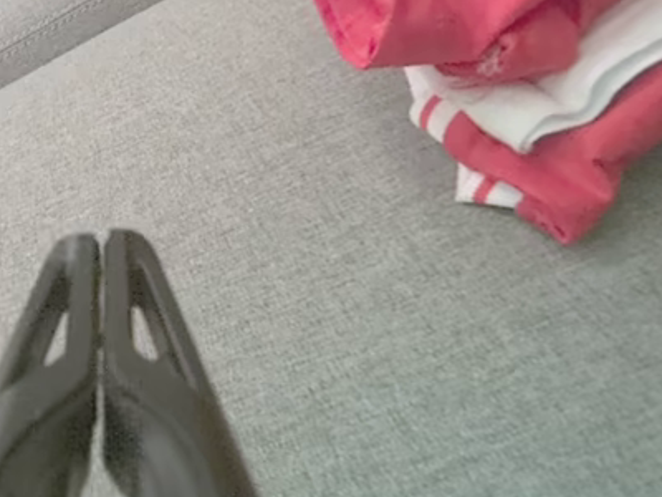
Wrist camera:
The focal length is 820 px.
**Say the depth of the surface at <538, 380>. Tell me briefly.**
Roughly 18.2 cm.

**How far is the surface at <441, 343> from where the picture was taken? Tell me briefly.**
19.3 cm.

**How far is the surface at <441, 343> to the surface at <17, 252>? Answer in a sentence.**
I'd say 14.1 cm.

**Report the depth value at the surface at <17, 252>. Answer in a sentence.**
It's about 25.6 cm away.

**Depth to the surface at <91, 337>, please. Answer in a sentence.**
I'd say 8.3 cm.

